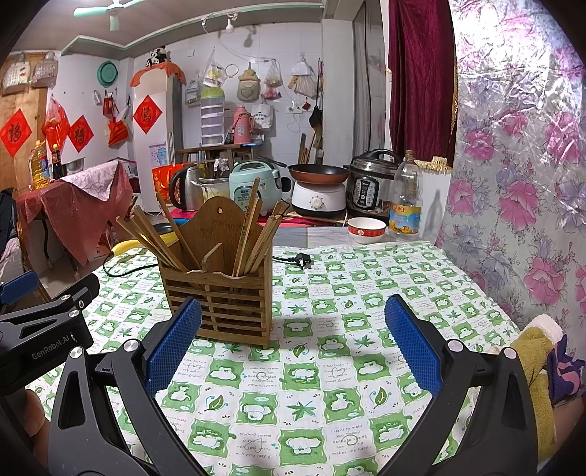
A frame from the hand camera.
- deeper object, pixel (349, 309) vs pixel (295, 380): pixel (349, 309)
- distance from camera to pixel (443, 182) (millimeters): 663
- pixel (331, 184) depth value (millimeters): 831
- farther from camera (pixel (187, 100) vs pixel (439, 313)): pixel (187, 100)
